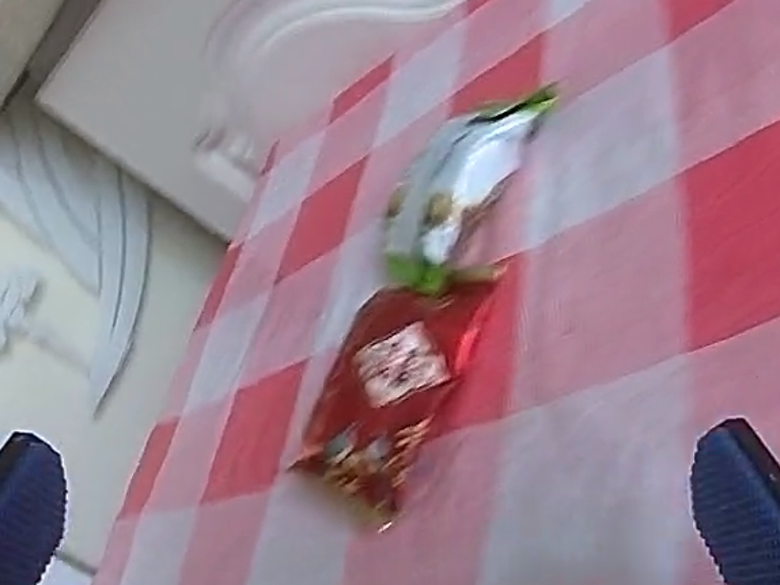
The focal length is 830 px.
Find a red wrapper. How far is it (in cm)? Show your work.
Location: (400, 366)
Endpoints: (341, 490), (432, 297)
Size in pixels = √((432 − 341)² + (490 − 297)²) = 213 px
True size ≈ 6.3 cm
Distance = focal length × true size ÷ size in pixels = 830 × 6.3 ÷ 213 = 24.5 cm
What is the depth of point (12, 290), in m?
0.608
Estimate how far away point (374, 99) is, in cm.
42.8
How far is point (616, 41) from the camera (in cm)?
27.2
